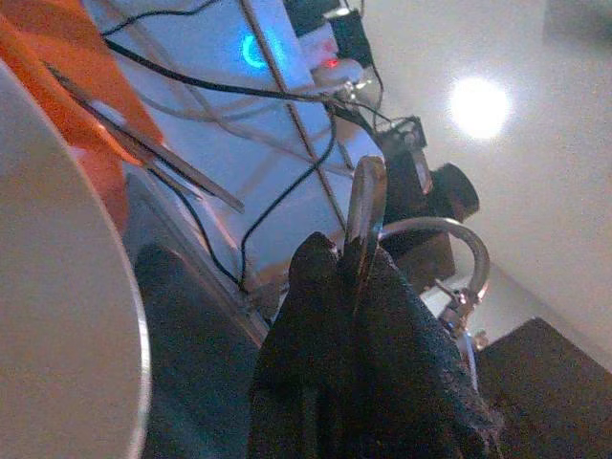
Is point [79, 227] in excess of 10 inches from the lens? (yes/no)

No

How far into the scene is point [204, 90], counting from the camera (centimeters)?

About 43.3 centimeters

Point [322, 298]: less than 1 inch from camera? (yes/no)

No

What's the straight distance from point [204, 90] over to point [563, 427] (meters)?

About 0.651 meters

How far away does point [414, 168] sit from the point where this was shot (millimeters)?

About 702 millimeters

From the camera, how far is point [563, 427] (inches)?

About 20.9 inches

